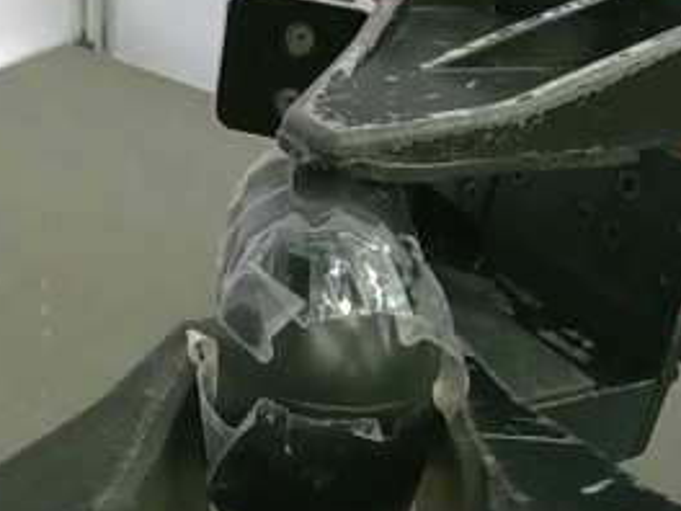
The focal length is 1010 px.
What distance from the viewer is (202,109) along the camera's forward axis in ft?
2.790

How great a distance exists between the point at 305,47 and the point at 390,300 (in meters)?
0.170

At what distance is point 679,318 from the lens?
17.6cm

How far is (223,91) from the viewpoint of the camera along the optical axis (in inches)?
10.78

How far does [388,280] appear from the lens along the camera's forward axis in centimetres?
10.9

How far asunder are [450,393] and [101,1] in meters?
0.929

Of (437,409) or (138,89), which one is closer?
(437,409)

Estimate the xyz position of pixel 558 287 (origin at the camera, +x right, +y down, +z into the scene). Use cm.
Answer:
(4.1, 0.6, 19.5)

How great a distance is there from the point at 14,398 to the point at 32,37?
50.8cm

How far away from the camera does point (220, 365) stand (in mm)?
111

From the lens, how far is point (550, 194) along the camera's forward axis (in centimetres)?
19.4

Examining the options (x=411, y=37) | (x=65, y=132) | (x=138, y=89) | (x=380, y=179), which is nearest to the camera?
(x=380, y=179)

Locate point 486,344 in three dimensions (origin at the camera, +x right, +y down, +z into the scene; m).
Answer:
(0.025, 0.015, 0.178)

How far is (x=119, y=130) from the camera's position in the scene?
79.8 centimetres

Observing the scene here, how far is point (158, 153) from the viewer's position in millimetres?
771

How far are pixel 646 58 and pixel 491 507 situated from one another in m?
0.080

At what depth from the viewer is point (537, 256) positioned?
7.80 inches

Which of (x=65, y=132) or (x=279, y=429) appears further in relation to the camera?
(x=65, y=132)

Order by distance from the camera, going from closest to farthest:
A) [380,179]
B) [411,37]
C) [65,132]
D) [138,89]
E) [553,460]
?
[553,460], [380,179], [411,37], [65,132], [138,89]

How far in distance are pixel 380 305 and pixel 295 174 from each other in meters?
0.025

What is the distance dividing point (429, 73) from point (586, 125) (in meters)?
0.023

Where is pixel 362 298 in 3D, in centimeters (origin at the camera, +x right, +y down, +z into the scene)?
(0.2, 0.4, 10.6)
